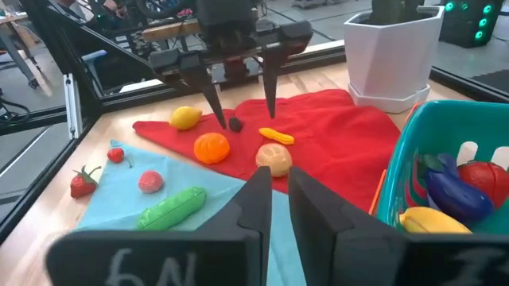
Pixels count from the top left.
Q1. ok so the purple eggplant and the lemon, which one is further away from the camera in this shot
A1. The lemon sits farther back.

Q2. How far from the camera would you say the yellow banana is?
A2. Looks like 22.1 centimetres.

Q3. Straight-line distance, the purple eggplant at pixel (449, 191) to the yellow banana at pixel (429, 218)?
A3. Close to 3.9 centimetres.

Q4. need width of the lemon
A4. Roughly 5.6 centimetres.

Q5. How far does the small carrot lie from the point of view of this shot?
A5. The camera is 40.5 centimetres from the small carrot.

